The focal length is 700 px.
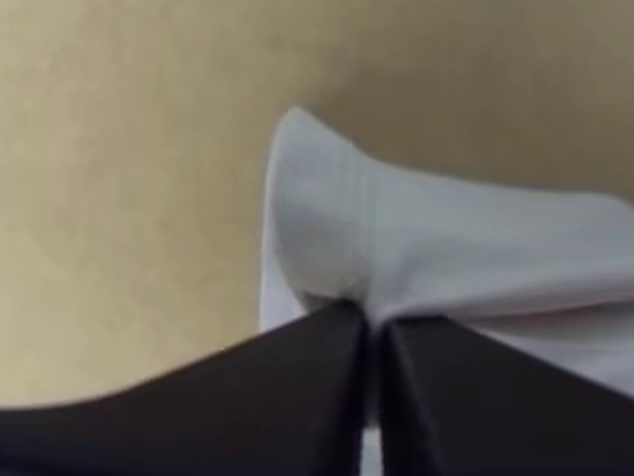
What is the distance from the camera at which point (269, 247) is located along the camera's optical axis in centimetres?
19.1

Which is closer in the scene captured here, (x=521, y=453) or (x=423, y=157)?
(x=521, y=453)

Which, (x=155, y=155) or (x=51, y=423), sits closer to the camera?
(x=51, y=423)

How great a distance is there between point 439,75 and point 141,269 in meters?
0.116

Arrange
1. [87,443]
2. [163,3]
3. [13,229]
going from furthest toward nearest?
1. [163,3]
2. [13,229]
3. [87,443]

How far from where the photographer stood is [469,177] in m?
0.219

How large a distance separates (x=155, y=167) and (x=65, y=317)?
1.93 inches

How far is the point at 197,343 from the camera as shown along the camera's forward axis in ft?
0.602

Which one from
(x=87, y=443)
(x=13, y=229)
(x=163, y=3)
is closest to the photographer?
(x=87, y=443)

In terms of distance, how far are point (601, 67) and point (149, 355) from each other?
0.196 metres

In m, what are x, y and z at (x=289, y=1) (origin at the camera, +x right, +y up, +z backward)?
(-0.010, 0.076, -0.215)

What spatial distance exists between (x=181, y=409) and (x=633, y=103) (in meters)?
0.244

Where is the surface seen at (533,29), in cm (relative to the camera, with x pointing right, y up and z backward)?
(8.1, 7.7, -24.2)

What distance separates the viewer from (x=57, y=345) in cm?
17.2

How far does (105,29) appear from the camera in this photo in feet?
0.637

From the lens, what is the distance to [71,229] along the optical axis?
18.0 centimetres

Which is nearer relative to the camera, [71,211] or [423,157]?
[71,211]

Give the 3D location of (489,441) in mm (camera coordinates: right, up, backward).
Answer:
(13, -16, -50)

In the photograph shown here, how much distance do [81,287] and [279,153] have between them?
6.7 cm

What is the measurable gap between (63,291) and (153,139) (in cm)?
5.0

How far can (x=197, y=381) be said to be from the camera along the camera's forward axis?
69 mm

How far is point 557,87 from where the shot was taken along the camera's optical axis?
0.786 ft

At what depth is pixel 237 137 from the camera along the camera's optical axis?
0.654 feet
